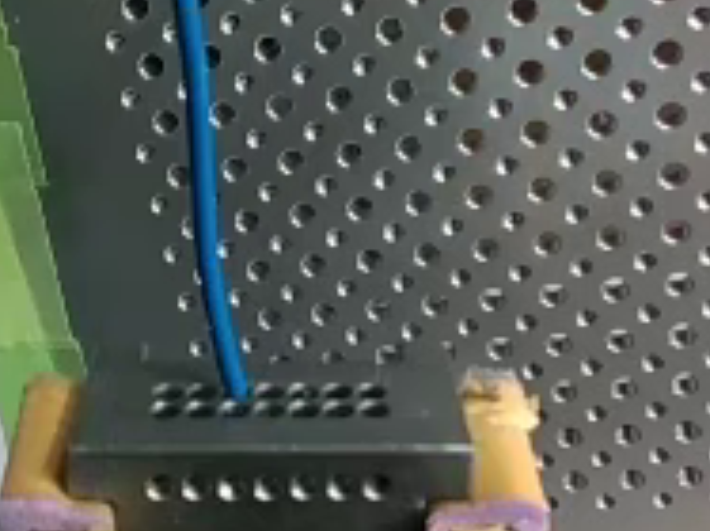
**Is the perforated tabletop @ (681, 146) out past 0.64 m from the camera?**
no

**Between the point at (366, 149) and the perforated tabletop @ (681, 146), how far is it? [metres] No need to be exact. Number only.**
0.10

**What distance separates the point at (366, 149) from the camera? [metres] No need to be exact. Number only.**
0.38

**Tell me how far into the scene the point at (370, 149) sits, measured from the camera. [metres] No need to be exact. Number only.**
0.38

**I want to know how far the point at (294, 320) is from the camera. [metres] No need to be exact. Number only.**
0.41

**Find the depth of the point at (556, 96). [metres] No need to be exact. Number only.**
0.37

**Estimate the camera's range to the point at (381, 267). [metres] No need to be exact. Number only.**
0.40

